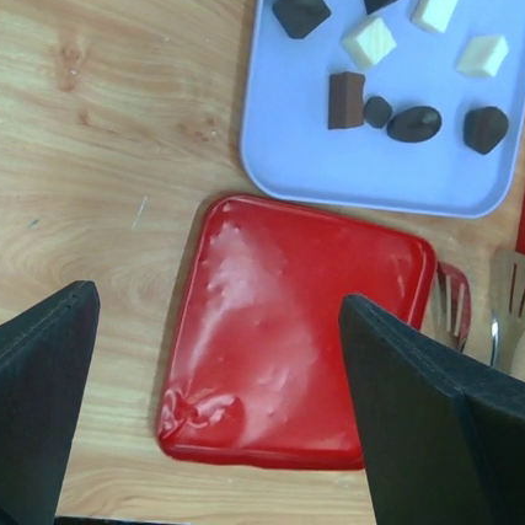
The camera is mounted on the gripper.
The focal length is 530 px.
**Question:** Setting something down next to the red lid seen at 255,407 but not between the red lid seen at 255,407 and the chocolate seen at 487,124, which side of the red lid seen at 255,407 should it go, left or right?
**Answer:** Left.

**Question:** To move the view from the chocolate seen at 487,124 over to the red lid seen at 255,407, should the camera pan right or left?
**Answer:** Left.

